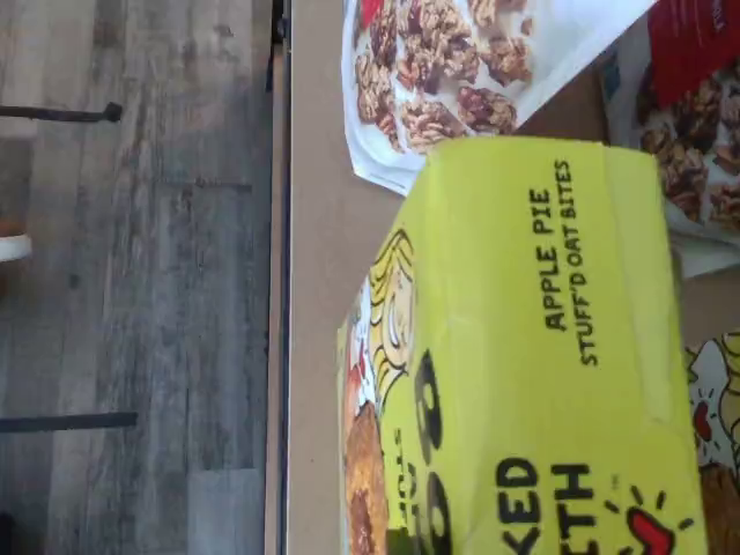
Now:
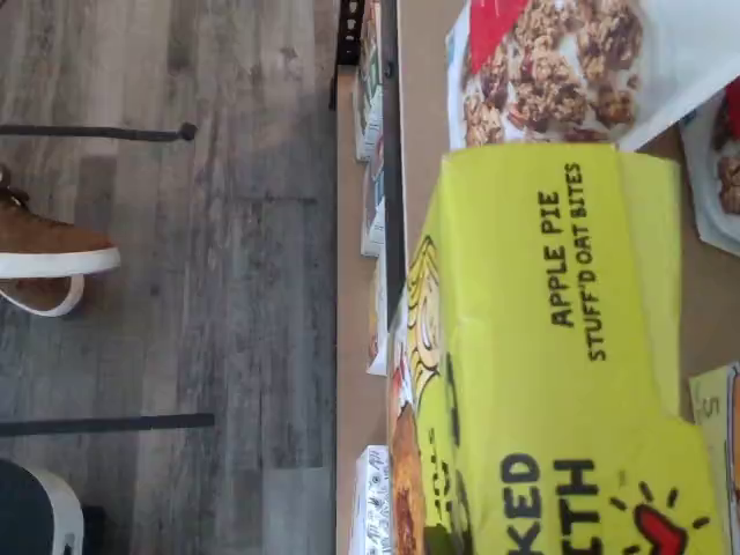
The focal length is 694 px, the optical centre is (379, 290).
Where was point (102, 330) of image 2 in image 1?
[15, 323]
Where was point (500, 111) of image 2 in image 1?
[389, 70]
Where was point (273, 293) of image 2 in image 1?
[203, 284]
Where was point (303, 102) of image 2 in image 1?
[239, 84]
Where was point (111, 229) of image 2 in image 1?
[28, 215]
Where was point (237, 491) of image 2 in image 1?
[161, 495]
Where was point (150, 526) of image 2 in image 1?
[66, 533]
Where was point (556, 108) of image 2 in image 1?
[446, 63]
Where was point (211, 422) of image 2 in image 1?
[132, 421]
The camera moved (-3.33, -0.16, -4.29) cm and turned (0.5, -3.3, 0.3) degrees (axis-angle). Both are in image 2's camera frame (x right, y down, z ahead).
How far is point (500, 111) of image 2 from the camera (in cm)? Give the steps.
Same point in image 1: (389, 70)
Lens distortion: small
Without the rotation = (389, 70) rotated by (-0.5, 3.3, -0.3) degrees = (428, 76)
Disparity in x = 428 - 500 = -72 px
Pixels from centre = 428 - 379 = 49 px
Depth = (focal length × move right - pixels from centre × move ahead) / disparity = (694 × (-3.33) - 49 × (-4.29)) / (-72) = (-2311.02 - (-210.21)) / (-72) = -2100.81 / (-72) = 29.2 cm
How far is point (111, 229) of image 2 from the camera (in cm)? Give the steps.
Same point in image 1: (28, 215)
Lens distortion: small
Without the rotation = (28, 215) rotated by (-0.5, 3.3, -0.3) degrees = (77, 225)
Disparity in x = 77 - 111 = -34 px
Pixels from centre = 77 - 379 = -302 px
Depth = (focal length × move right - pixels from centre × move ahead) / disparity = (694 × (-3.33) - (-302) × (-4.29)) / (-34) = (-2311.02 - 1295.58) / (-34) = -3606.6 / (-34) = 106.1 cm
